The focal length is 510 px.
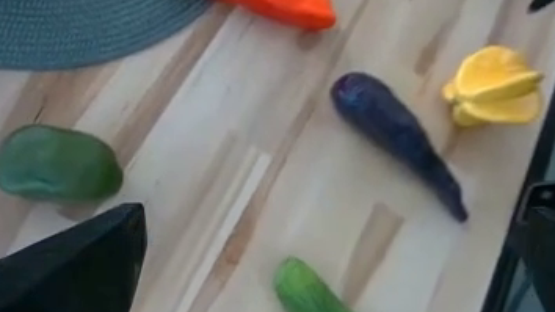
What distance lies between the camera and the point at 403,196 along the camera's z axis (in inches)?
17.06

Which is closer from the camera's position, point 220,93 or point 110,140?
point 110,140

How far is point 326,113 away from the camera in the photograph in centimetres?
42.3

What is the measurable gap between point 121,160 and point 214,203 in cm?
7.2

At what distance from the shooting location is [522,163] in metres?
0.486

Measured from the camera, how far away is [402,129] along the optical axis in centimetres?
40.1

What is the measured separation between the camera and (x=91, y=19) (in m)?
0.370

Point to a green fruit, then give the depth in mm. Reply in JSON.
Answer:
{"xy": [55, 163], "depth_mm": 306}

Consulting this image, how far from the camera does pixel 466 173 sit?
46.1 cm

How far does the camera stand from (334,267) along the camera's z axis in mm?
401

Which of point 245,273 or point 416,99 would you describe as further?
point 416,99

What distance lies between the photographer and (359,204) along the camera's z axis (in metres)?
0.418

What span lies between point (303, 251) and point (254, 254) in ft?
0.128

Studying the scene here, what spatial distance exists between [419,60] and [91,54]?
28.3cm

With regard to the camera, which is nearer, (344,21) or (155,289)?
(155,289)

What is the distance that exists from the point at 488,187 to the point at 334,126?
164 mm

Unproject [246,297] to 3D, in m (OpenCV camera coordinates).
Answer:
(-0.022, 0.103, 0.374)

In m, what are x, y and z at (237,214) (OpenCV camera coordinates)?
(-0.029, 0.043, 0.382)
